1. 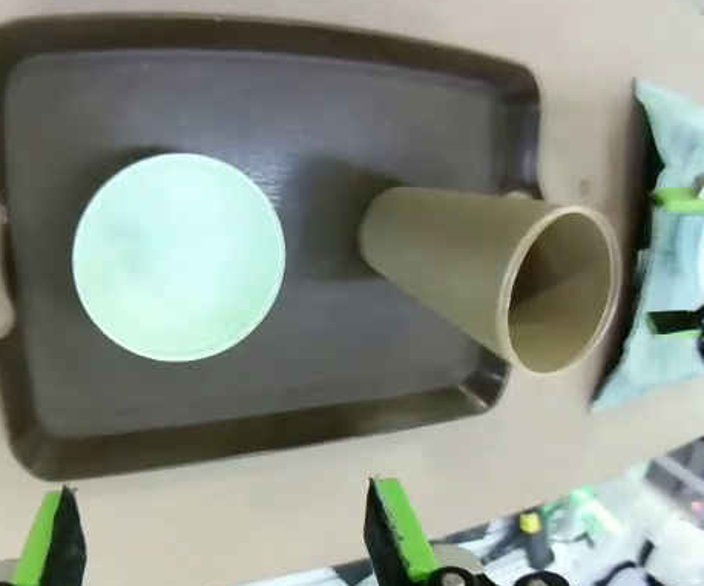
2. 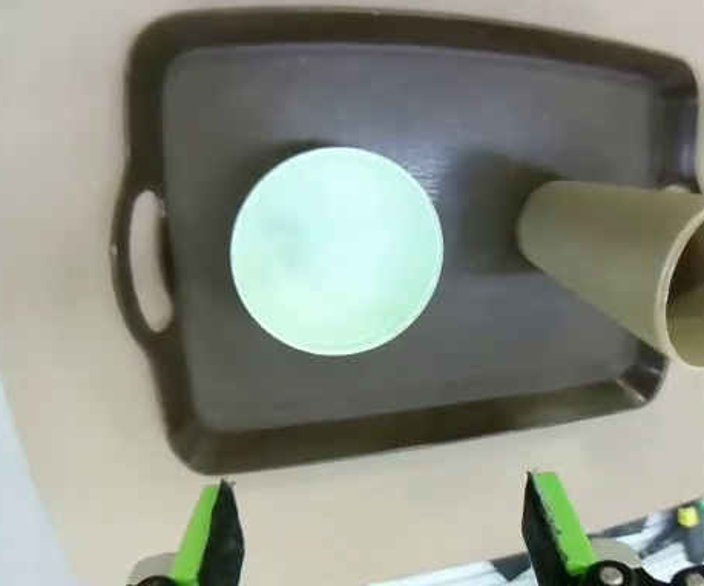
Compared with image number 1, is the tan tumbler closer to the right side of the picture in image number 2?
Yes
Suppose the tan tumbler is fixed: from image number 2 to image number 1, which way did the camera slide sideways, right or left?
Right
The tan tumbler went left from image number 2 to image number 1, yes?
Yes
